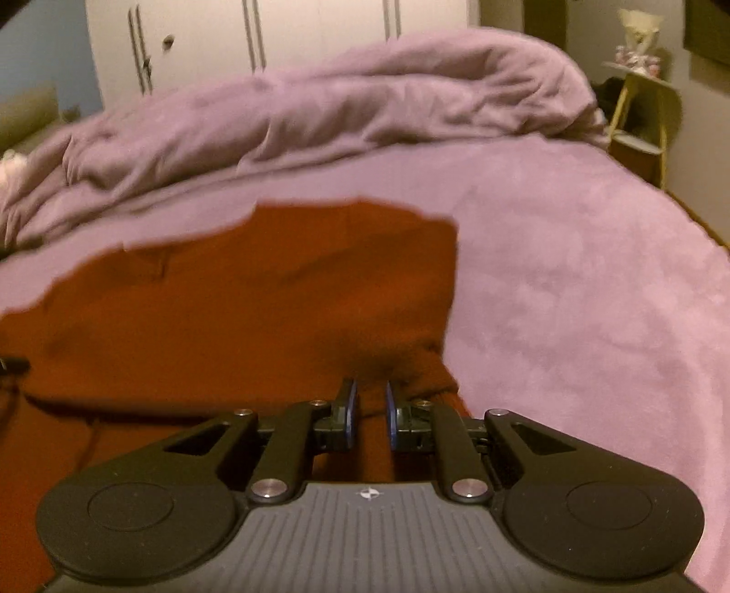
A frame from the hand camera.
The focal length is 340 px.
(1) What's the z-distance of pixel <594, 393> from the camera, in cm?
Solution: Around 15.2 cm.
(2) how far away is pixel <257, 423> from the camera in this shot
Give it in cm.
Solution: Around 8.7 cm.
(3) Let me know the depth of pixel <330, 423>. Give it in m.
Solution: Around 0.093 m.
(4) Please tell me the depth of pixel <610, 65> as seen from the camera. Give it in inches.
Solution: Around 44.8 in.
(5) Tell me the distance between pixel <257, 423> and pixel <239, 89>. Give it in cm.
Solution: Around 67.3 cm.
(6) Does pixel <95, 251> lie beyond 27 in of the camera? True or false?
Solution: False.
